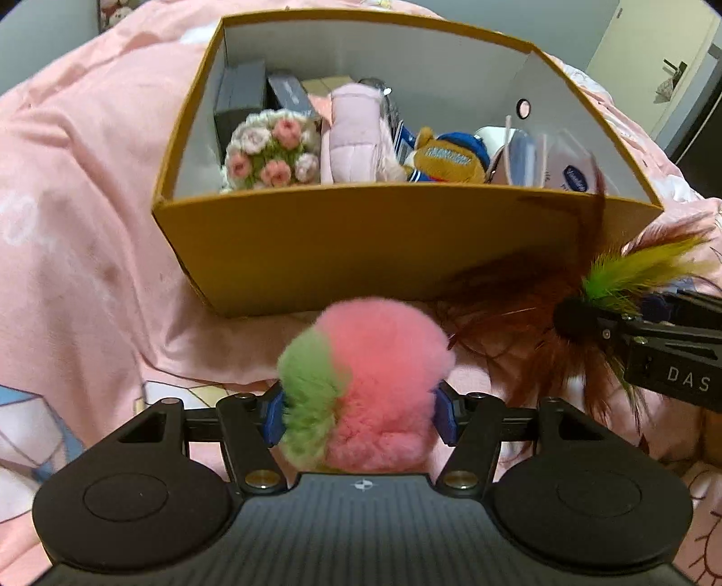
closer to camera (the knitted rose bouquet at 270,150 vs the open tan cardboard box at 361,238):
The open tan cardboard box
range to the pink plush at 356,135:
170mm
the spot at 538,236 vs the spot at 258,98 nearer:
The spot at 538,236
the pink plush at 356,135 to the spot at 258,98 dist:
85mm
